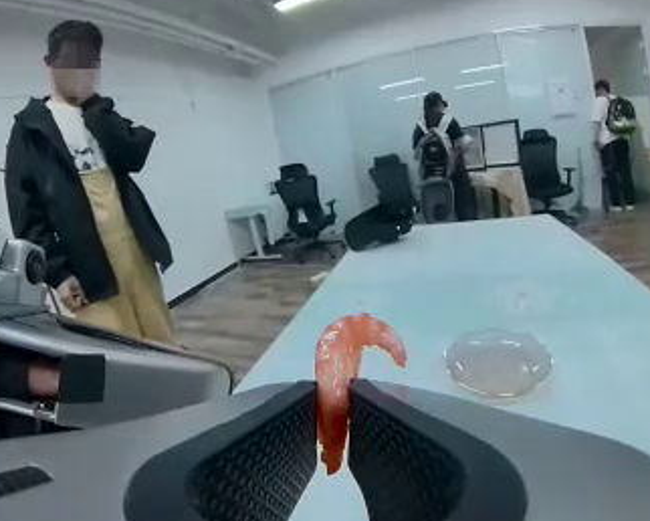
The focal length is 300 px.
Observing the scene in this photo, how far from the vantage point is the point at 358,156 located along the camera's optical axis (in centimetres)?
381.8

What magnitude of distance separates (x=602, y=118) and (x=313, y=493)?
456.3cm

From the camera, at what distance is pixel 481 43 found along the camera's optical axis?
114.57 inches

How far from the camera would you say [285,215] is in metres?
3.780

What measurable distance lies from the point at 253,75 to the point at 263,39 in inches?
21.26

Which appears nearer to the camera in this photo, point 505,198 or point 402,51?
point 505,198

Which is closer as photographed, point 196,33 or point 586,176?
point 196,33

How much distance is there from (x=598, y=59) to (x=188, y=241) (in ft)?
18.097

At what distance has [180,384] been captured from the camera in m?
0.124

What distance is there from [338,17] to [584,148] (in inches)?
142.84

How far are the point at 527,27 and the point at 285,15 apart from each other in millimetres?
3209

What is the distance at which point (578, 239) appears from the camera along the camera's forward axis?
751 millimetres

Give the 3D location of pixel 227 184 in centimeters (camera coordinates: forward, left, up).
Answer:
(350.3, 118.1, 89.3)

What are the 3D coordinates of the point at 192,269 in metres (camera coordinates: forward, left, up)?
(3.105, 1.393, -0.109)

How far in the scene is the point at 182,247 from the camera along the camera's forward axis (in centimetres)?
299.1

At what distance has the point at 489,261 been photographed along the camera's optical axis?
0.777 meters

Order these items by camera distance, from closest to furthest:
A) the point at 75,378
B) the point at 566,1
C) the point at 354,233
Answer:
1. the point at 75,378
2. the point at 354,233
3. the point at 566,1

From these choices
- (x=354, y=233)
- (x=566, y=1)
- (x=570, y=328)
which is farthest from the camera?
(x=566, y=1)

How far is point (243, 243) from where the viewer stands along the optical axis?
3757 millimetres

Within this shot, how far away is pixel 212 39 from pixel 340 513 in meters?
3.752

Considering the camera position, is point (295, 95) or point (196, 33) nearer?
point (196, 33)

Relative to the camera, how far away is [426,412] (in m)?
0.082

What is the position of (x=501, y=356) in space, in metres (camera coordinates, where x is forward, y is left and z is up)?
(0.424, -0.271, -0.154)
